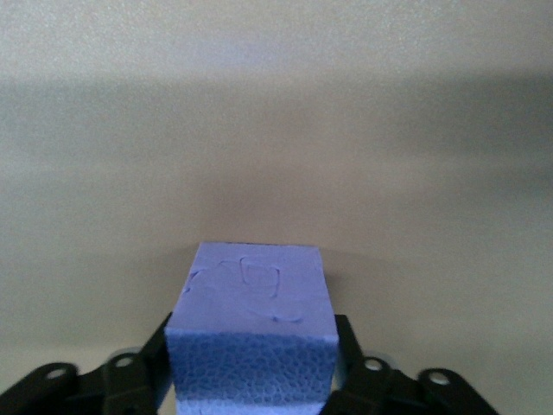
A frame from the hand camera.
[request] Does the surface at (434, 402) appear closer to the camera than the surface at (13, 210) in this picture?
A) Yes
B) No
[reply] A)
[request] How far away from the viewer does the surface at (297, 318) sit?
A) 9.6 in
B) 4.7 in
[reply] B)
[request] Need depth of the surface at (232, 131) from the camera.
A) 3.4 in
B) 16.1 in
C) 5.7 in
D) 9.6 in
[reply] C)
[request] depth of the surface at (128, 285)
A) 7.0 in
B) 3.7 in
[reply] A)
[request] For this image, determine the depth of the surface at (209, 139).
A) 11.1 in
B) 5.7 in
C) 40.9 in
D) 21.3 in
[reply] B)
[request] From this vantage point, how far off is the surface at (91, 340)?
A) 7.7 in
B) 15.0 in
[reply] A)
